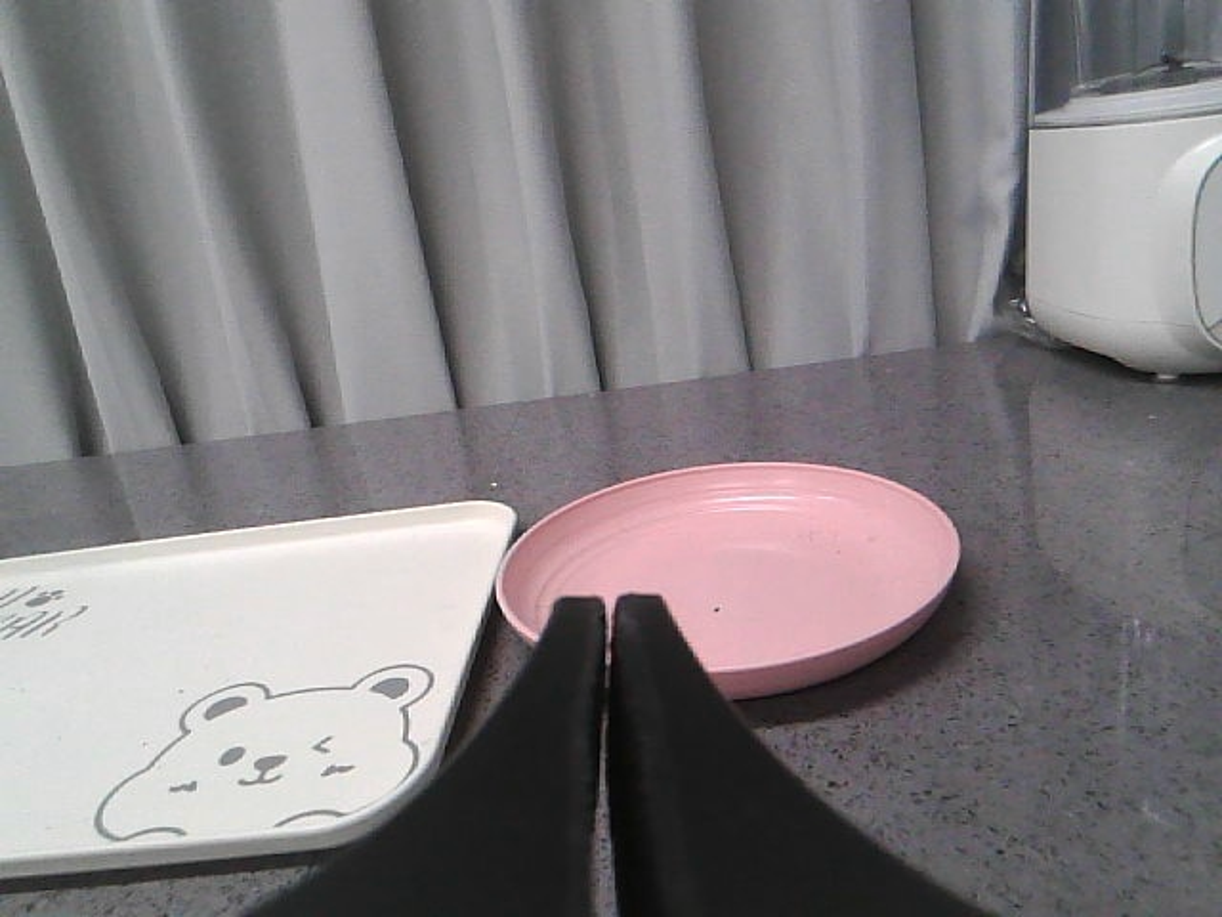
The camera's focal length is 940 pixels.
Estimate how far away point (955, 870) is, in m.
0.27
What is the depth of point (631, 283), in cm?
81.6
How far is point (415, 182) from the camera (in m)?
0.79
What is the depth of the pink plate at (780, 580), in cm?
39.6
